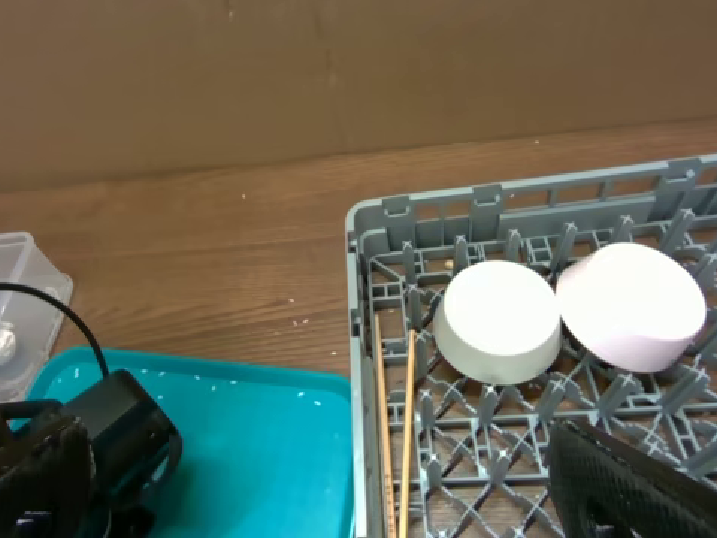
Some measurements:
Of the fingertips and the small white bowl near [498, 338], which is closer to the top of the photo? the small white bowl near [498, 338]
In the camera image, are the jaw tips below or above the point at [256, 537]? above
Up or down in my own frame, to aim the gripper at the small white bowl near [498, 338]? down
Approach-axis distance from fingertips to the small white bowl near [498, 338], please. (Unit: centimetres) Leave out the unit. 28.3
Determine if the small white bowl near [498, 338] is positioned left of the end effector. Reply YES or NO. NO
